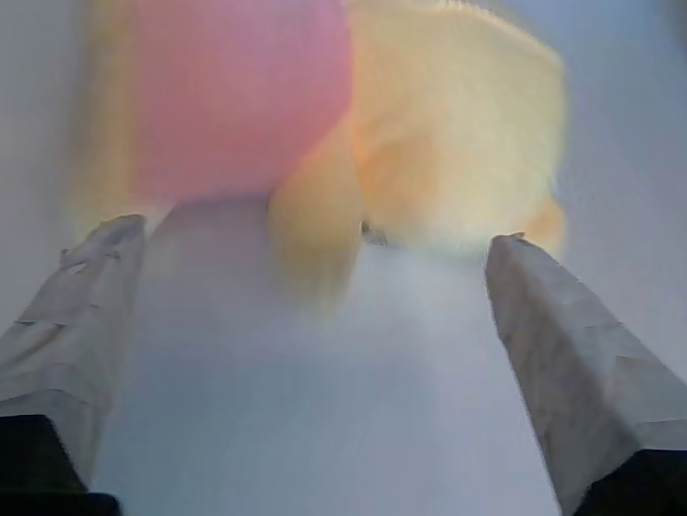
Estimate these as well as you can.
distance from the surface at (619, 170) to the surface at (625, 126) is roughly 3.5 cm
The Euclidean distance from the surface at (578, 23) to the surface at (633, 267) measures 17.1 cm.
From the viewpoint of this photo, the surface at (623, 128) is 33.6 cm away.
The surface at (607, 207) has a depth from the camera of 30.1 cm.
The distance between the lens and the surface at (578, 23) is 37.0 cm.
The z-distance from the camera to the surface at (619, 170) is 31.8 cm.
Given the surface at (625, 126) and the surface at (633, 267), the farther one from the lens is the surface at (625, 126).
In camera coordinates, the surface at (578, 9) has a depth of 37.7 cm.
